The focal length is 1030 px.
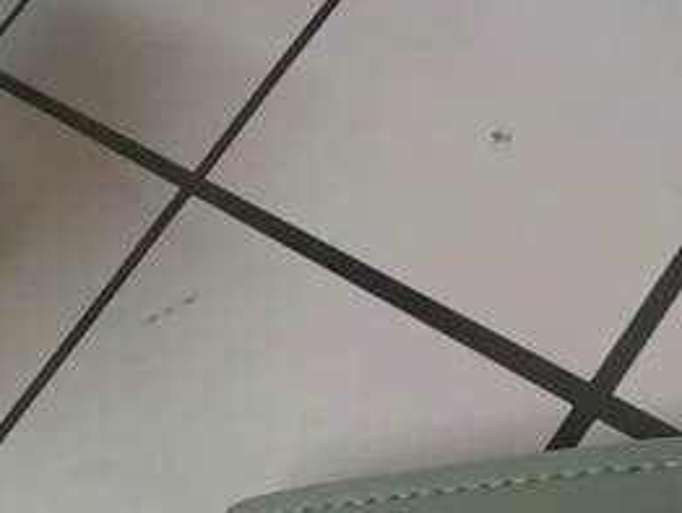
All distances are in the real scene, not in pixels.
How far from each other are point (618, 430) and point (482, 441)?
20 mm

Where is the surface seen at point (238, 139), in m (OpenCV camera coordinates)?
(-0.019, -0.022, 0.208)

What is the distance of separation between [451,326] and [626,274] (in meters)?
0.028

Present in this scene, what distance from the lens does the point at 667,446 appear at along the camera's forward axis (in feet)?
0.361

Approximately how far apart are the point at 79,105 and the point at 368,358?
11.3 centimetres

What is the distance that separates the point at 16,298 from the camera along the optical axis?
0.716 feet

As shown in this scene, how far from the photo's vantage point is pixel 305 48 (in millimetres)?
211

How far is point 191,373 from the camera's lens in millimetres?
181

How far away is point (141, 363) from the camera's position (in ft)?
0.621

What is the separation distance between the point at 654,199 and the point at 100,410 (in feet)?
0.341

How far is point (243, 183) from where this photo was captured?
0.656 ft

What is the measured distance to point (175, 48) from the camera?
9.26 inches

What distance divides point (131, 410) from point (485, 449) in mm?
70

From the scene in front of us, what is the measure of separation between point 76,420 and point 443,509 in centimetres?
9.2

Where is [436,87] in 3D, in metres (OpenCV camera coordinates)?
(0.017, -0.030, 0.186)

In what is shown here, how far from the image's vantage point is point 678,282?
0.461 feet

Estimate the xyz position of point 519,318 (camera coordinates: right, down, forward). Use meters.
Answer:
(0.027, 0.009, 0.152)

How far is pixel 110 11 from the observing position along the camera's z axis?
257 mm

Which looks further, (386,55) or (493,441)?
(386,55)
